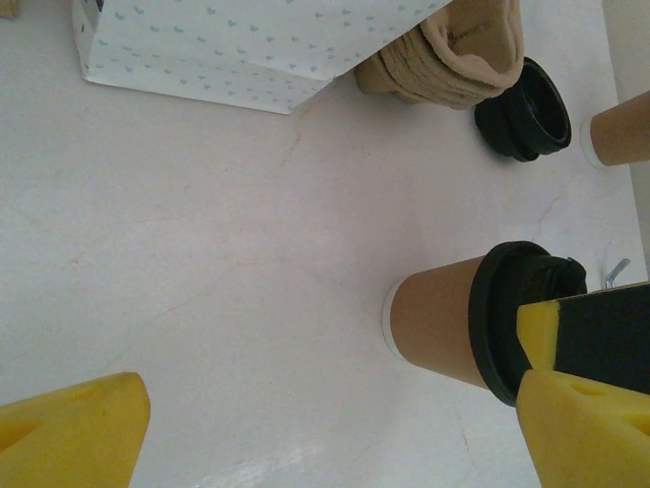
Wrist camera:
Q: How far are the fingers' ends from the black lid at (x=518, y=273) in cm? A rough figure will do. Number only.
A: 15
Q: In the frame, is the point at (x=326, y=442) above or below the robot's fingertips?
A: below
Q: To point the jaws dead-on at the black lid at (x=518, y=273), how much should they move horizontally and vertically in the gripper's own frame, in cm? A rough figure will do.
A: 10 to the right and 3 down
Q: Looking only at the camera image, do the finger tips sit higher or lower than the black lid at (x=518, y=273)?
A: lower
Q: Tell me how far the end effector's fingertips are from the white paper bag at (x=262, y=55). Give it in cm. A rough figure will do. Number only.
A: 15
